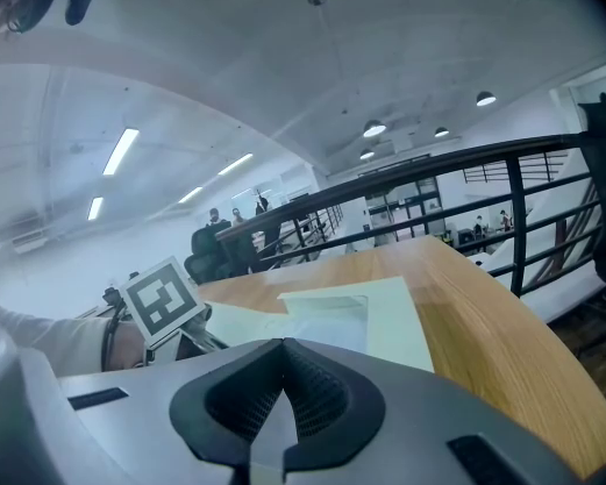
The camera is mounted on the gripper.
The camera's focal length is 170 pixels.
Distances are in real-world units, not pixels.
A straight line from the spot at [216, 277] to the spot at [397, 157] would be 6.8 meters long.
Given the spot at [143, 162] and the spot at [442, 290], the farther one from the lens is the spot at [143, 162].
Of the spot at [225, 208] and the spot at [178, 122], the camera is farther from the spot at [225, 208].
The spot at [216, 277] appears at a camera distance of 1.2 meters.
Measured from the camera, the spot at [397, 157] is 5.6 meters away.
